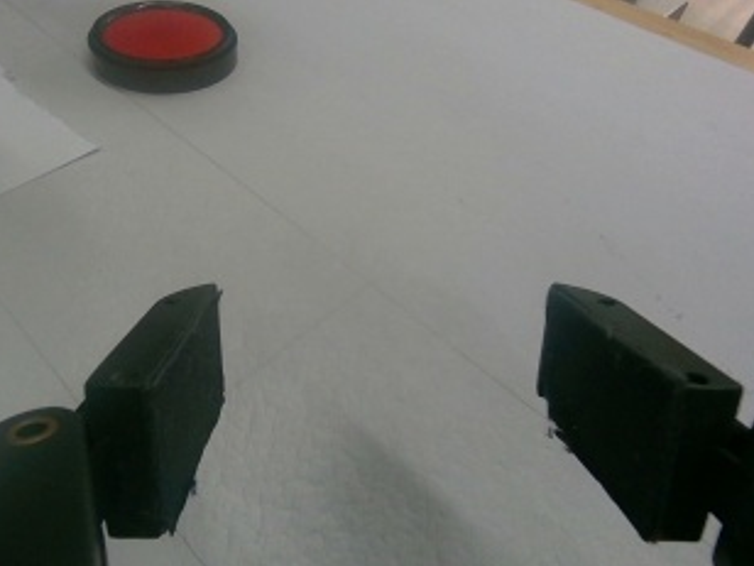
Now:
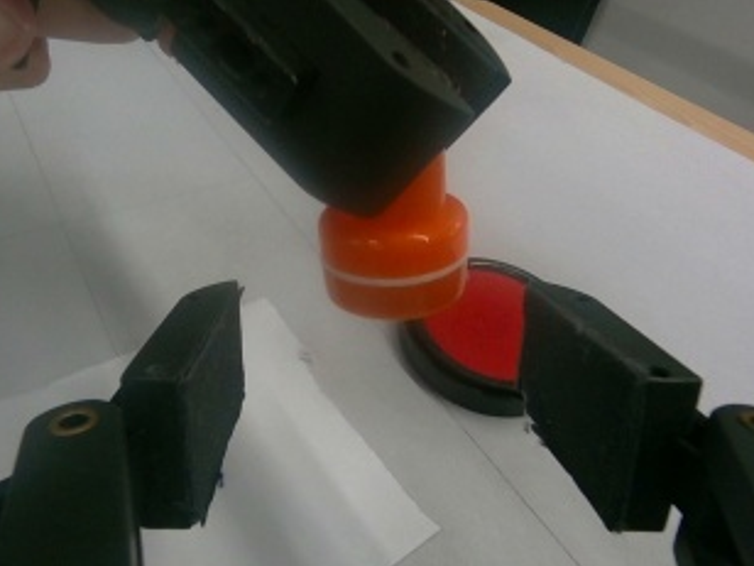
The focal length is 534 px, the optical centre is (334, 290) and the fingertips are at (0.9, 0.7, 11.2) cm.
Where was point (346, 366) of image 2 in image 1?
[43, 77]
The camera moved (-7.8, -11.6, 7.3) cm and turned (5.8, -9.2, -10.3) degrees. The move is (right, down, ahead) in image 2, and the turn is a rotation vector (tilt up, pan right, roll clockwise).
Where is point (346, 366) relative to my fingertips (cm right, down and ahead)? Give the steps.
In image 1: (43, 77)
Lens distortion: small
Without the rotation = (43, 77) rotated by (-5.8, 9.2, 10.3) degrees = (187, 112)
Disparity in y = 112 − 366 = -254 px
Pixels from centre = 112 − 290 = -178 px
Depth = (focal length × move down − pixels from centre × move ahead) ÷ disparity = (534 × (-11.6) − (-178) × 7.3) ÷ (-254) = (-6194.4 − (-1299.4)) ÷ (-254) = -4895 ÷ (-254) = 19.3 cm
Right of the camera = (x − centre x) × depth ÷ focal length = (346 − 334) × 19.3 ÷ 534 = 0.4 cm
Down from the camera = (y − centre y) × depth ÷ focal length = (366 − 290) × 19.3 ÷ 534 = 2.7 cm
Offset = (right, down, depth) − fingertips = (0.4, 2.7, 19.3) − (0.9, 0.7, 11.2) = (-0.5, 2.0, 8.1) cm
Would closing now pinch that exact spot? no
